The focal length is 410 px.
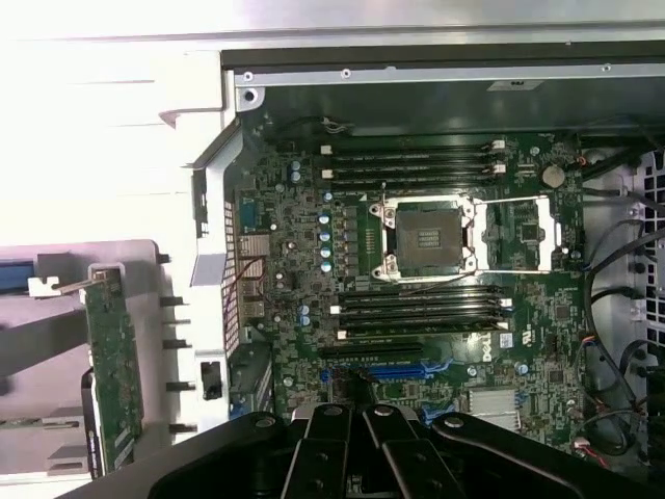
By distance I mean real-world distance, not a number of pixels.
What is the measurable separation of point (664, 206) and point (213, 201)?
0.377 metres

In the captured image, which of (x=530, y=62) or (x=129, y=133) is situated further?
(x=129, y=133)

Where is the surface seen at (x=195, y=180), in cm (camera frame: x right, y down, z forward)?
(-7.4, -4.0, 22.1)

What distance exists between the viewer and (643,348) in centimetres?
37.5

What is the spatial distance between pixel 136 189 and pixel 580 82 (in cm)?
35.2

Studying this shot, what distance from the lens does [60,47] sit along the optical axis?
0.365m

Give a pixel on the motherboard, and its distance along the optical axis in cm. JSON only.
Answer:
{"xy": [416, 313], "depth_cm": 36.2}

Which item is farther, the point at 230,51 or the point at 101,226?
the point at 101,226

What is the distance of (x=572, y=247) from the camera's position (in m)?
0.366

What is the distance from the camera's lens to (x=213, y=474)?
0.085 m

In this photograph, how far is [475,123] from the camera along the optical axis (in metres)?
0.330

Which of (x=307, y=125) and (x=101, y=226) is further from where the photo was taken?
(x=101, y=226)

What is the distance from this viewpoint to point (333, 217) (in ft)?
1.172

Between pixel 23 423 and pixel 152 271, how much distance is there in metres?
0.173

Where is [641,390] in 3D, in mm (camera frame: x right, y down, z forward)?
(272, 119, 355)

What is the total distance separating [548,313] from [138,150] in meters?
0.401

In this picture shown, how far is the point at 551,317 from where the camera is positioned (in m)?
0.368

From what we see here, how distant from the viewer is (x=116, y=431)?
0.313 m
